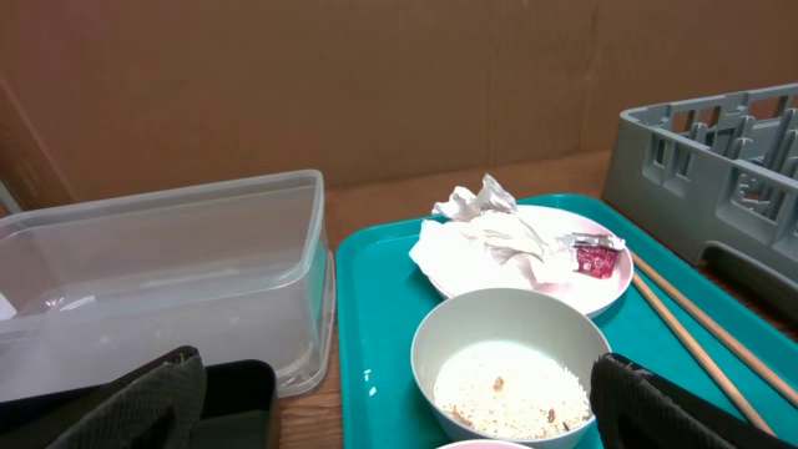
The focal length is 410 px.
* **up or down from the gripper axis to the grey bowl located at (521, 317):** down
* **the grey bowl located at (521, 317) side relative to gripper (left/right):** right
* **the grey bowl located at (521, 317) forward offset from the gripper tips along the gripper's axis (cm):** 17
